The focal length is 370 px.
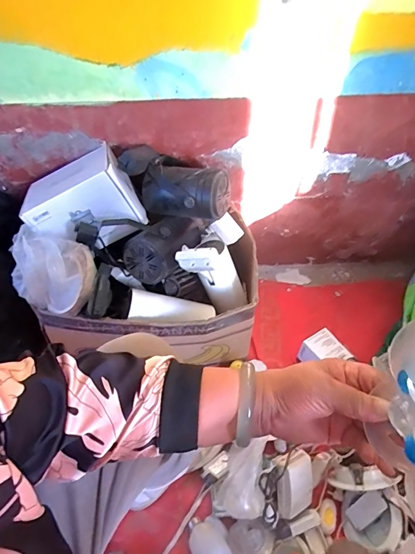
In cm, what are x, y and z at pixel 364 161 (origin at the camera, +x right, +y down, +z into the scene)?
(35.5, -26.1, 82.7)

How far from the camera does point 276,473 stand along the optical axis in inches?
26.72

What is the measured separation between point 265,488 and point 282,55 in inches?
30.26

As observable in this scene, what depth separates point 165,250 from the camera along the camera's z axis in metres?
0.71

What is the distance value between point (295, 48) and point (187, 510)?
2.896 feet

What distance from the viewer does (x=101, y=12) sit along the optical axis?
631 millimetres

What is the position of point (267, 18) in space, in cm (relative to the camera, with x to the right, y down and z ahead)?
(9.8, -41.6, 59.1)

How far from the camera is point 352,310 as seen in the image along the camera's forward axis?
41.70 inches

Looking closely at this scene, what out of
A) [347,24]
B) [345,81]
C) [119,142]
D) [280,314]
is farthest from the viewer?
[280,314]

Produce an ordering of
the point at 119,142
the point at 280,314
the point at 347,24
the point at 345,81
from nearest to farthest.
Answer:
the point at 347,24 < the point at 345,81 < the point at 119,142 < the point at 280,314

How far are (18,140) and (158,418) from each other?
2.294 ft

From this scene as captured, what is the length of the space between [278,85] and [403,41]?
0.22 metres

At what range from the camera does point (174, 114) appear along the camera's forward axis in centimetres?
71.7

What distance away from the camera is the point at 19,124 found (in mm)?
736

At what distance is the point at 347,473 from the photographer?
69.6 cm

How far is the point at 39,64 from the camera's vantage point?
2.057 feet

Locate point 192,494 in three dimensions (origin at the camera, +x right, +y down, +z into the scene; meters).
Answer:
(-0.030, 0.437, 0.744)

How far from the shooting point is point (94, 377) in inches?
12.69

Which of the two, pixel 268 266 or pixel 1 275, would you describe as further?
pixel 268 266

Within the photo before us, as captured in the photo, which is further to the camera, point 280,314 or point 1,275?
point 280,314

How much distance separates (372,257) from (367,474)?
24.14 inches

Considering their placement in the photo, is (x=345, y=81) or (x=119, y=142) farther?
(x=119, y=142)

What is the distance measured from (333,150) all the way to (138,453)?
721mm
